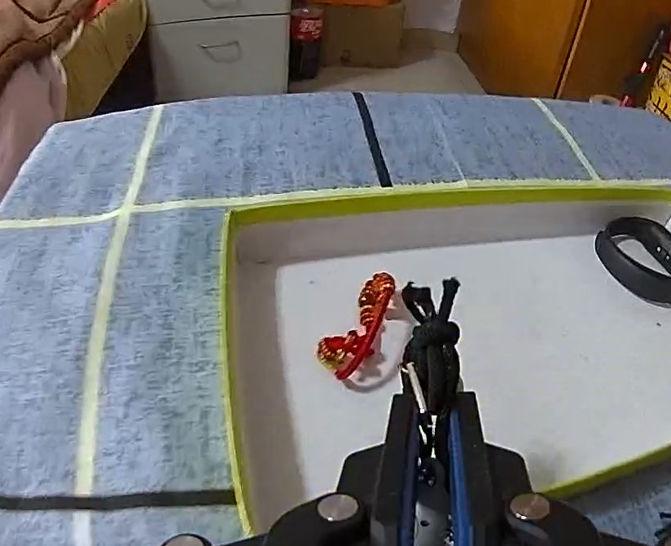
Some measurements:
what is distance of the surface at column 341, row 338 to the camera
Approx. 0.201 m.
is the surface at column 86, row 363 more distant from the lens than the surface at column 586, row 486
Yep.
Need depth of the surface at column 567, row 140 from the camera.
Approx. 0.347 m.
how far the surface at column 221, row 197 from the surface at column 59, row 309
Approx. 0.113 m.
